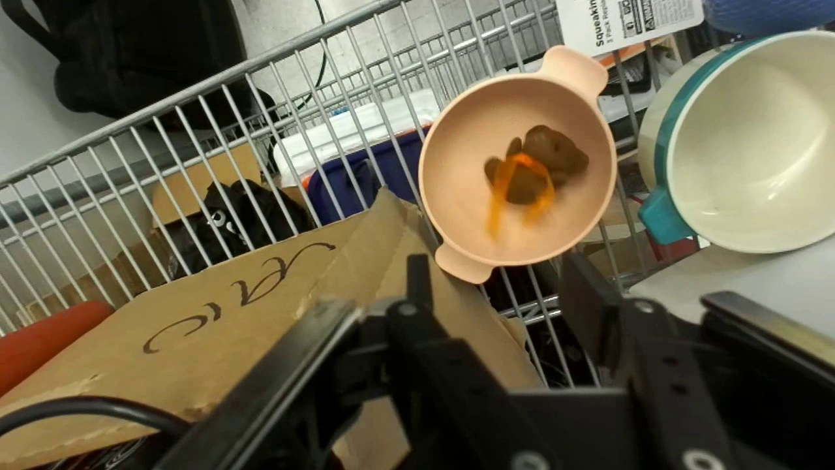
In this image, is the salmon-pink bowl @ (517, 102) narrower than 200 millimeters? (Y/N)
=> Y
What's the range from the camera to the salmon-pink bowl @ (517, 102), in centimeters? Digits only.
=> 30.8
